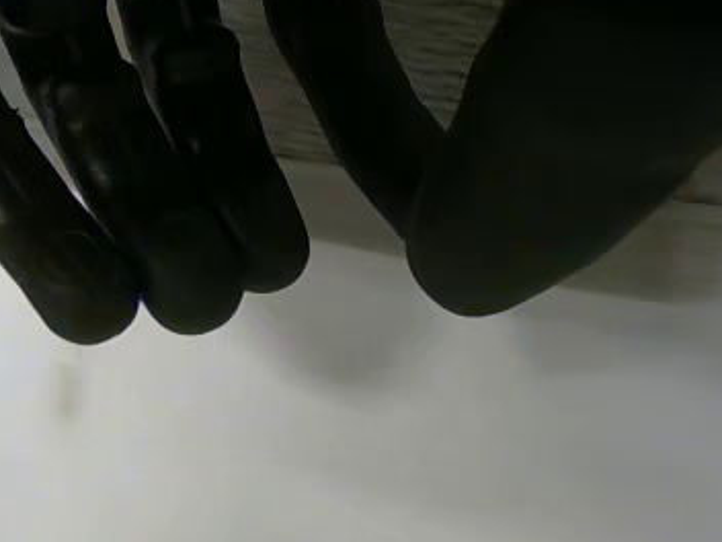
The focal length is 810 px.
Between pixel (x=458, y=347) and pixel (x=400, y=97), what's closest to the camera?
pixel (x=400, y=97)

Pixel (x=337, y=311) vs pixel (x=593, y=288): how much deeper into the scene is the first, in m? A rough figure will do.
0.03 m

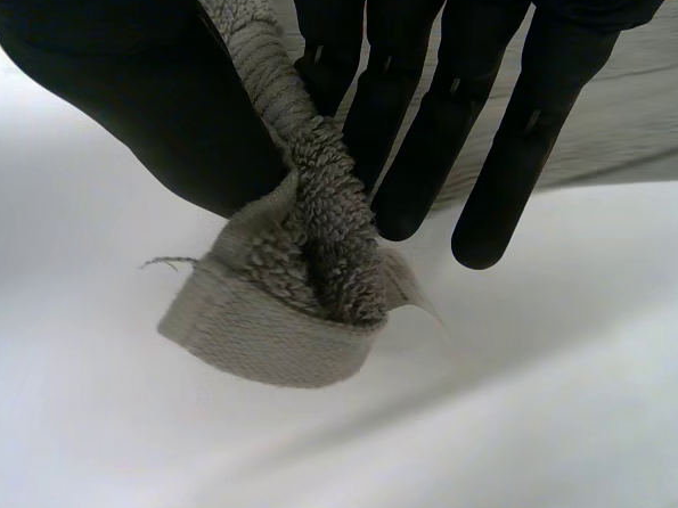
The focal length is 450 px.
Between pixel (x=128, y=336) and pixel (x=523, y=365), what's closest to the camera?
pixel (x=128, y=336)

